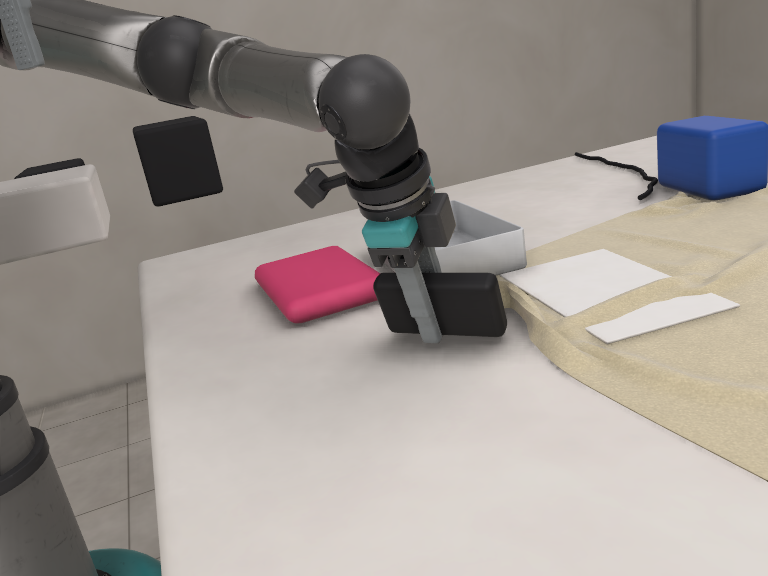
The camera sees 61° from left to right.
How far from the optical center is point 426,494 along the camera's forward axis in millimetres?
424

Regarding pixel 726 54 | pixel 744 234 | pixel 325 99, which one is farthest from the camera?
pixel 726 54

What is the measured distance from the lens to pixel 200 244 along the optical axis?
2.473 m

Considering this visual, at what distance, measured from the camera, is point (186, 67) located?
629 mm

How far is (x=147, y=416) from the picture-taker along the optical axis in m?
2.228

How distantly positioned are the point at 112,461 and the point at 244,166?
1132 mm

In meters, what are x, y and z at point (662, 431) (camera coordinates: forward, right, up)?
(0.447, 0.191, -0.098)

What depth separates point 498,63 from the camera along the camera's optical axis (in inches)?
106.84

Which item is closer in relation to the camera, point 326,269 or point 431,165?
point 326,269

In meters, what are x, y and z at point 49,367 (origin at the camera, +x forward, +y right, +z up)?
(2.396, -1.228, -0.292)

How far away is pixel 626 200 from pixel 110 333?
2.030 meters

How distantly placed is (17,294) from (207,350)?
75.83 inches

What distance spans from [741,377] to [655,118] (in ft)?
9.531

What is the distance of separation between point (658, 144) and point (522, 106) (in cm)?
188.8

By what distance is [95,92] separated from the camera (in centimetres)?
221.3

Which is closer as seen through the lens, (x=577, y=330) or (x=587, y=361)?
(x=587, y=361)

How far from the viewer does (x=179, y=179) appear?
54.18 inches

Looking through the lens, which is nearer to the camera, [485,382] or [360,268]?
[485,382]

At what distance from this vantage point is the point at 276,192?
2.525 metres

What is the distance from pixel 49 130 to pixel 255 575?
2.208 meters

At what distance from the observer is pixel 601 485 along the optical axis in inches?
15.97

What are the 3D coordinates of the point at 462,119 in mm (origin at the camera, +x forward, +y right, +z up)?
(2723, 328, 703)

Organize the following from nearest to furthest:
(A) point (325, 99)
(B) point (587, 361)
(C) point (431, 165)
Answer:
(A) point (325, 99) < (B) point (587, 361) < (C) point (431, 165)
